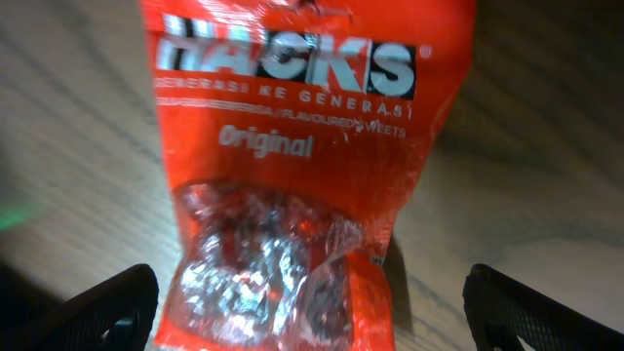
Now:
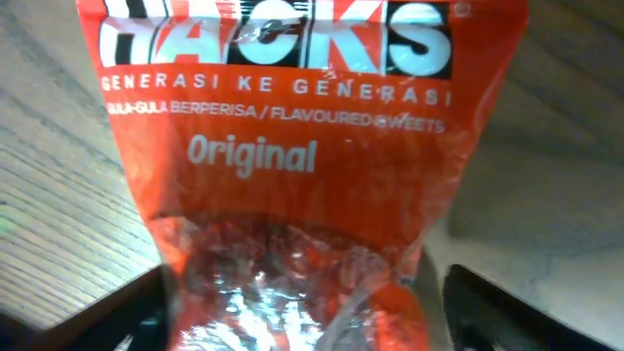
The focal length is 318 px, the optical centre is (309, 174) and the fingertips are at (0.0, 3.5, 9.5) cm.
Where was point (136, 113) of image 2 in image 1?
[181, 106]
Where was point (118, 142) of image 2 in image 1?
[162, 127]
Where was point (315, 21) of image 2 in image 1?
[319, 52]
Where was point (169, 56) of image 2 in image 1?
[211, 67]
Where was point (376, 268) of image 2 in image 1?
[352, 233]
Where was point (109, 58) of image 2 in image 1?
[164, 64]
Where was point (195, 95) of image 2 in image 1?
[228, 96]
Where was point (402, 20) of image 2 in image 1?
[382, 56]
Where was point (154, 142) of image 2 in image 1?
[193, 128]
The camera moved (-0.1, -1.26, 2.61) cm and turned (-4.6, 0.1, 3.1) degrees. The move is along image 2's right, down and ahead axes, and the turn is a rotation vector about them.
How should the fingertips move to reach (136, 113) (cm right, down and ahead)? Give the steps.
Same point in image 1: (181, 106)
Lens distortion: small
With the camera's turn undone = (181, 106) rotated by (4.6, -0.1, -3.1) degrees = (174, 86)
Disparity in x = 174 - 136 = 38 px
Pixels from centre = 174 - 309 = -135 px
Depth = (focal length * move right - pixels from centre * move ahead) / disparity = (318 * (-0.1) - (-135) * 2.61) / 38 = (-31.8 - (-352.35)) / 38 = 320.55 / 38 = 8.4 cm
Right of the camera = (x - centre x) * depth / focal length = (136 - 309) * 8.4 / 318 = -4.6 cm
Down from the camera = (y - centre y) * depth / focal length = (113 - 174) * 8.4 / 318 = -1.6 cm
Offset = (right, down, depth) - fingertips = (-4.6, -1.6, 8.4) - (0.0, 3.5, 9.5) = (-4.6, -5.1, -1.1) cm
If I closed now, would that point be between the fingertips? no
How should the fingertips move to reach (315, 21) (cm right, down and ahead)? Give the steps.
Same point in image 1: (319, 52)
Lens distortion: small
With the camera's turn undone = (319, 52) rotated by (4.6, -0.1, -3.1) degrees = (311, 21)
Disparity in x = 311 - 315 = -4 px, too small to triangulate
Depth by eye ≈ 7.6 cm
Right of the camera = (x - centre x) * depth / focal length = (315 - 309) * 7.6 / 318 = 0.1 cm
Down from the camera = (y - centre y) * depth / focal length = (21 - 174) * 7.6 / 318 = -3.7 cm
Offset = (right, down, depth) - fingertips = (0.1, -3.7, 7.6) - (0.0, 3.5, 9.5) = (0.1, -7.2, -1.9) cm
If I closed now, would that point be between the fingertips? no
